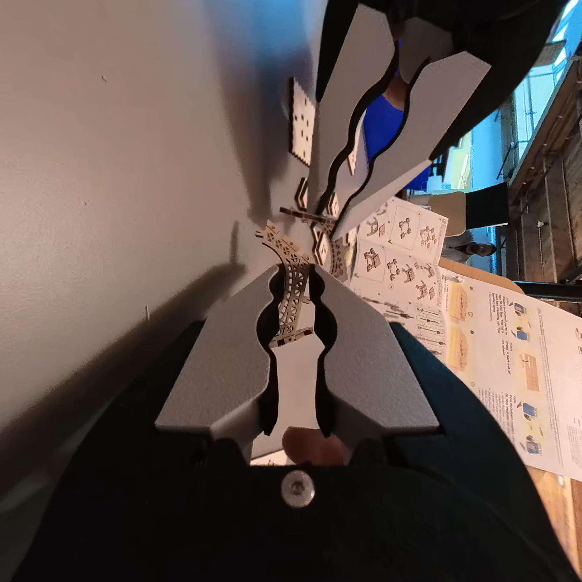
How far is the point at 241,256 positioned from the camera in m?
0.151

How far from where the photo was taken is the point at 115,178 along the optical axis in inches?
3.37

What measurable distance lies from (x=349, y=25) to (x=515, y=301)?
0.561 m

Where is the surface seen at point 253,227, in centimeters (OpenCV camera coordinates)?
(-2.1, -3.5, 16.0)

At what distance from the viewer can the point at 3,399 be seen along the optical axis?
65 mm

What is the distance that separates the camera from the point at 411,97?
0.427 ft

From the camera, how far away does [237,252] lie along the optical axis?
147 mm

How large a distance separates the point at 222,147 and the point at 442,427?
0.135 metres

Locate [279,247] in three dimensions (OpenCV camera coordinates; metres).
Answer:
(-0.005, -0.021, 0.140)

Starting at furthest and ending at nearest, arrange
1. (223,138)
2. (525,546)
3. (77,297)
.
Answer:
(223,138) → (77,297) → (525,546)

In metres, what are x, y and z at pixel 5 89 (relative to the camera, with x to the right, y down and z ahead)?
(-0.061, -0.043, 0.062)

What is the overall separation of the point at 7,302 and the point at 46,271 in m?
0.010

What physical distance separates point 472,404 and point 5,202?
11.6cm

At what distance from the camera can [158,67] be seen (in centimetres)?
9.6

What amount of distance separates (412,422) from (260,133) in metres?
0.159

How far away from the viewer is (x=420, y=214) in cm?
49.0

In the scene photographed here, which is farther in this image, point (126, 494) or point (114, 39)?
point (114, 39)

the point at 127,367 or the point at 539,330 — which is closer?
the point at 127,367

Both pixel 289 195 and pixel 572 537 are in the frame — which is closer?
pixel 289 195

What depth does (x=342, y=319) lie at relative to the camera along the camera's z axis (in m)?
0.095

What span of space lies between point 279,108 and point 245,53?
39 mm

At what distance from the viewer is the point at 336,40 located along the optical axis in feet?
0.437

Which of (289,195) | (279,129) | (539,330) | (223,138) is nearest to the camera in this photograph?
(223,138)
